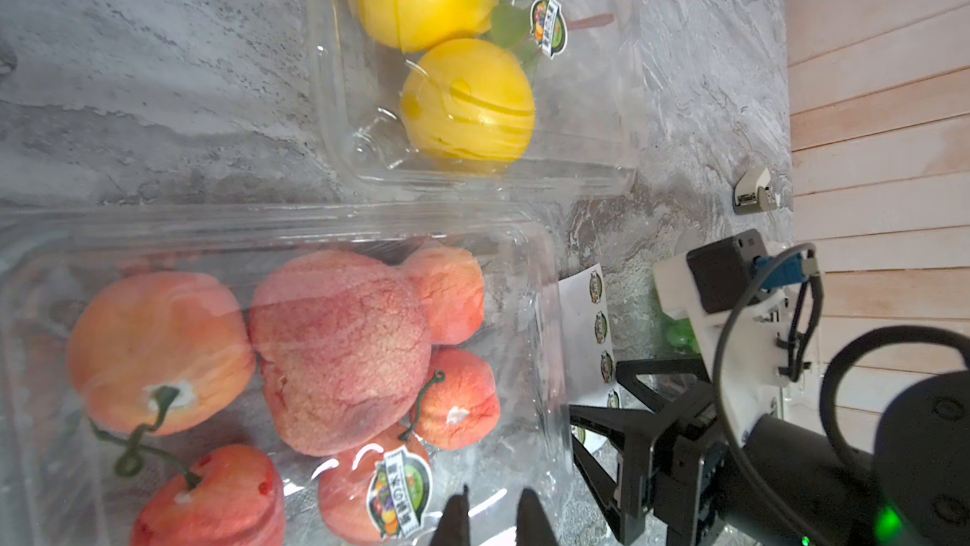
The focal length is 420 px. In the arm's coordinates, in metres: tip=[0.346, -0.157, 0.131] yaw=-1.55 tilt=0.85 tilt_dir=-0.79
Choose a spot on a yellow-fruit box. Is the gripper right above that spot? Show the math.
Yellow-fruit box: pixel (467, 39)
Going straight down, the gripper lands at: (372, 439)
Gap right in the picture: about 0.039 m
Gap up in the picture: about 0.151 m
Picture right, in the arm's axes = (cos(yaw), sin(yaw)) = (cos(-1.55), sin(-1.55)) = (0.021, -1.000)
Picture up, in the arm's axes = (-sin(yaw), cos(yaw)) = (1.000, 0.021)
Move = gap right * picture right + gap up * picture up = 0.039 * (0.021, -1.000) + 0.151 * (1.000, 0.021) = (0.152, -0.036) m
New position = tip + move = (0.346, -0.157) + (0.152, -0.036) = (0.498, -0.193) m
Distance to move = sqrt(0.152^2 + (-0.036)^2) = 0.156 m
Lined up (within 0.02 m)? 0.156 >= 0.02, so no
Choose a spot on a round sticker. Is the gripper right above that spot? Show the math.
Round sticker: pixel (548, 26)
Going straight down, the gripper lands at: (372, 439)
Gap right in the picture: about 0.059 m
Gap up in the picture: about 0.150 m
Picture right, in the arm's axes = (cos(yaw), sin(yaw)) = (cos(-1.55), sin(-1.55)) = (0.021, -1.000)
Picture up, in the arm's axes = (-sin(yaw), cos(yaw)) = (1.000, 0.021)
Move = gap right * picture right + gap up * picture up = 0.059 * (0.021, -1.000) + 0.150 * (1.000, 0.021) = (0.151, -0.056) m
New position = tip + move = (0.346, -0.157) + (0.151, -0.056) = (0.497, -0.213) m
Distance to move = sqrt(0.151^2 + (-0.056)^2) = 0.161 m
Lined up (within 0.02 m)? 0.161 >= 0.02, so no
